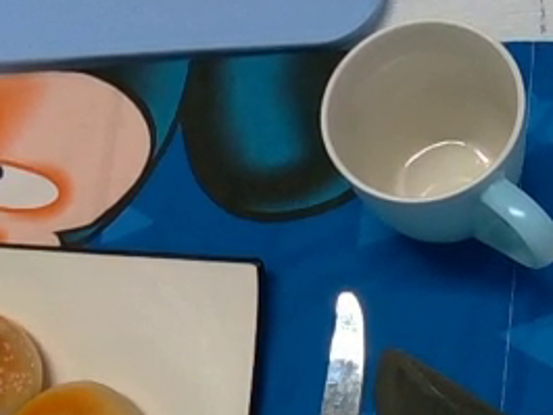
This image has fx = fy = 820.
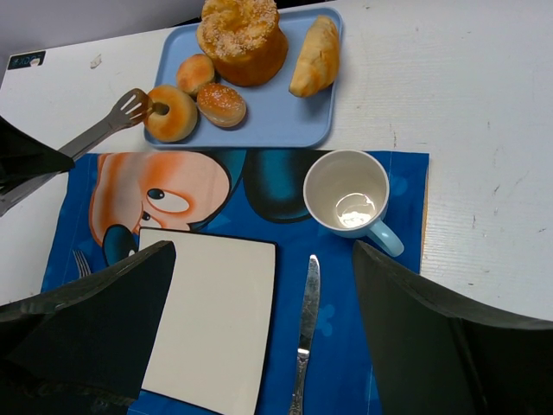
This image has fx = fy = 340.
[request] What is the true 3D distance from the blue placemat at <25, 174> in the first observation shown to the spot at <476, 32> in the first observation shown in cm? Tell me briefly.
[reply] Approximately 30.7 cm.
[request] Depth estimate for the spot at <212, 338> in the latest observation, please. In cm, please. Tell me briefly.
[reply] 43.0 cm.
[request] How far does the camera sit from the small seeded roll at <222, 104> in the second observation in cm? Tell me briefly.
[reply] Somewhere near 47.1 cm.
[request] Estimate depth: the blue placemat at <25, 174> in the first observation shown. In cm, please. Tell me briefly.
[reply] Somewhere near 52.8 cm.
